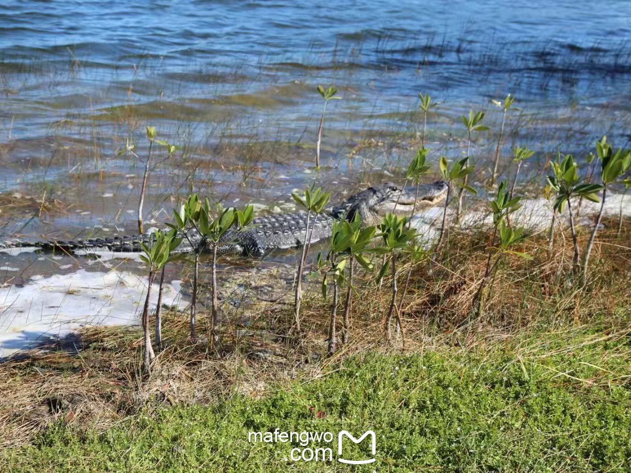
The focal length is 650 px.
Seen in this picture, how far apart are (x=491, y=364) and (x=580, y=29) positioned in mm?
18170

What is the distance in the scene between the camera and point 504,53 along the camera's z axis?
49.0 feet

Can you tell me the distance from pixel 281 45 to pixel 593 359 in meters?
11.5

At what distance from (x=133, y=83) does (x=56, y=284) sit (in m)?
6.24

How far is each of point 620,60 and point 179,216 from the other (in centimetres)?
1460

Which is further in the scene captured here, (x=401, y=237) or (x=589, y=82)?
(x=589, y=82)

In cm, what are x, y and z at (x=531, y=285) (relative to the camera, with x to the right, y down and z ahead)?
(129, 29, 387)

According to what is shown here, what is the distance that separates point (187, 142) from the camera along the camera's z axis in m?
7.62

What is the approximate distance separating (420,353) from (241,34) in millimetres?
12293

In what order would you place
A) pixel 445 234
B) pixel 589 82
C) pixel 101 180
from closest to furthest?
pixel 445 234, pixel 101 180, pixel 589 82

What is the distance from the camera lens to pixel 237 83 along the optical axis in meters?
10.5

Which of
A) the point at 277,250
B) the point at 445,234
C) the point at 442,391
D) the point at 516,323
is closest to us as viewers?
the point at 442,391

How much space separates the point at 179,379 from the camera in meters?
2.96

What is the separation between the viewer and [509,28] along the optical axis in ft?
59.9

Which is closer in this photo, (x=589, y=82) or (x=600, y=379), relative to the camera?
(x=600, y=379)

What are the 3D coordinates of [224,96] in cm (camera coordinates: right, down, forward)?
(-136, -210, 971)

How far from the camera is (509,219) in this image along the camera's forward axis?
435 centimetres

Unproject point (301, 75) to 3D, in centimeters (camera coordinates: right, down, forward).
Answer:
(-26, -286, 1149)

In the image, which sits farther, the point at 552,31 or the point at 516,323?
the point at 552,31

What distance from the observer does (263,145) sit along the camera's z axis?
25.7 feet

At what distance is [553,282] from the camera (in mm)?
3882

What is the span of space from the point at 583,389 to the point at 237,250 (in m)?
3.10

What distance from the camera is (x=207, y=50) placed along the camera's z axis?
12520mm
